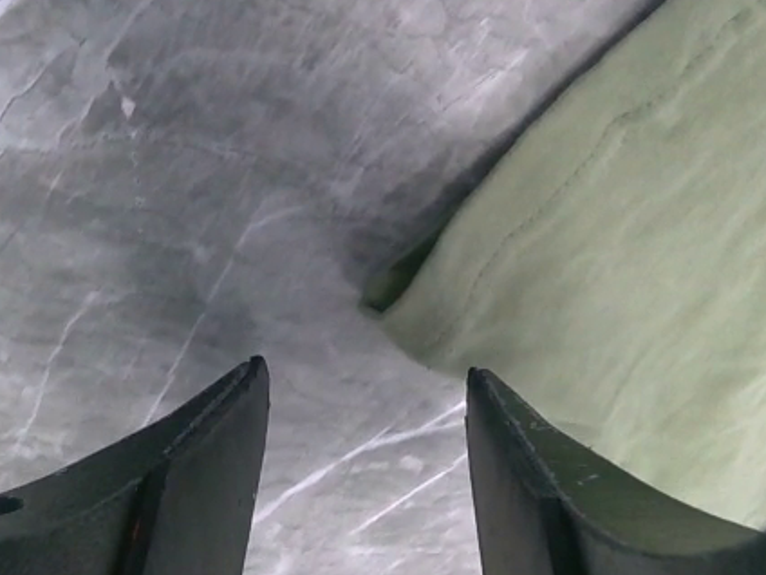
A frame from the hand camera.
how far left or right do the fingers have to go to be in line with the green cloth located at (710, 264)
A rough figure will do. 0.09 m to the right
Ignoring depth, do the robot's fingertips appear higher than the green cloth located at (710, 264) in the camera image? no
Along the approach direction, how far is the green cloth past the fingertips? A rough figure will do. 0.04 m
